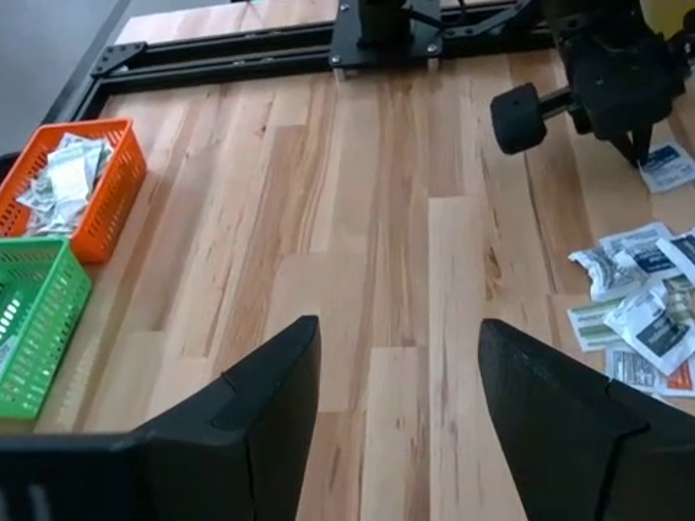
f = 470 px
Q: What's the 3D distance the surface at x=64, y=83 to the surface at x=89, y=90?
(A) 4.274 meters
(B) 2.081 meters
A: B
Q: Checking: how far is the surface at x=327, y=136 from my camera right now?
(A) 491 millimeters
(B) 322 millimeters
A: A
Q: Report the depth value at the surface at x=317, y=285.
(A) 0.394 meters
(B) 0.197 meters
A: A
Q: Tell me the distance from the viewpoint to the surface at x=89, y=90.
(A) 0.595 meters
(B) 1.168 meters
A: A
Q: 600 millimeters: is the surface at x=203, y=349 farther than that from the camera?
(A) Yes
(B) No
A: B
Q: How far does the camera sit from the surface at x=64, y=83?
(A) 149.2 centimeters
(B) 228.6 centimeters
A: B
